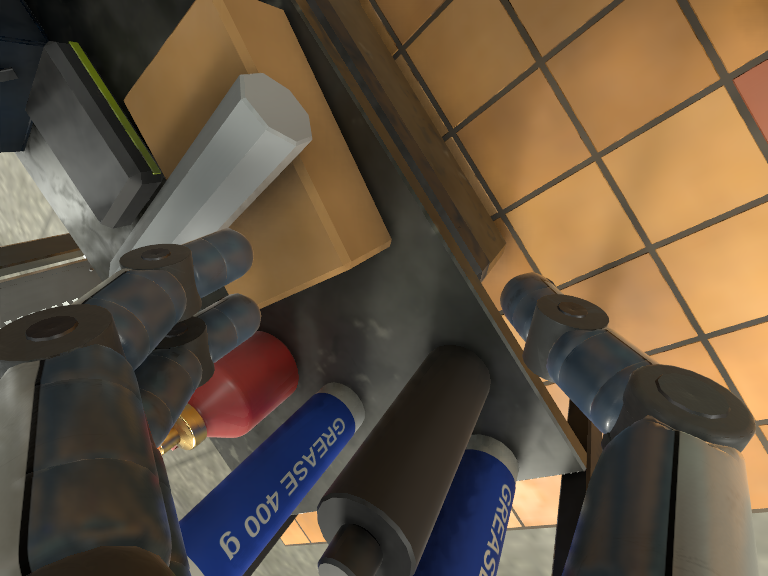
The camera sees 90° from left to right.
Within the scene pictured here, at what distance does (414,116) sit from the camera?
18.26 inches

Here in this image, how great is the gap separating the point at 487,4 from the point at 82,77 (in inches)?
16.68

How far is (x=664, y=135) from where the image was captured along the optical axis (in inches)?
16.17

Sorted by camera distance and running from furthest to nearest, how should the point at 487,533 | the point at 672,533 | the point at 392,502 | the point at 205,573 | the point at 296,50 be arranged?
the point at 296,50, the point at 487,533, the point at 205,573, the point at 392,502, the point at 672,533

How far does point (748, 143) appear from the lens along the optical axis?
38.4cm

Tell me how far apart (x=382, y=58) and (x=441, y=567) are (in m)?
0.504

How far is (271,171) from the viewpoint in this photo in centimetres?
20.6

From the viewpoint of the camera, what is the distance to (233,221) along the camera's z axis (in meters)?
0.254

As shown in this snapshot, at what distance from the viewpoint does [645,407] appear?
0.074m

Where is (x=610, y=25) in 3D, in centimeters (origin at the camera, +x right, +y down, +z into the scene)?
(23.4, -27.1, 40.0)

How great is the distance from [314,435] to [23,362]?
0.273 meters

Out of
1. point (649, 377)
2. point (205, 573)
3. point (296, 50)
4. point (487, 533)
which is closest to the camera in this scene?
point (649, 377)

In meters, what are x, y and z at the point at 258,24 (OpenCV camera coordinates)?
(-0.077, -0.161, 0.237)

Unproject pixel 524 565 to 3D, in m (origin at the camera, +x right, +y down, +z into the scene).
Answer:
(0.258, 0.510, 0.712)

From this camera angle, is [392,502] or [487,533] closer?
[392,502]

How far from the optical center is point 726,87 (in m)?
0.378

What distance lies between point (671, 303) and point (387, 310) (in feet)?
1.211

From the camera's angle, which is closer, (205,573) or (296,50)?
(205,573)

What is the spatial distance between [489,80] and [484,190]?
13.0 centimetres

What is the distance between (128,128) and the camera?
1.192ft

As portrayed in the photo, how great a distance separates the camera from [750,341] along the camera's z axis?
0.438 meters
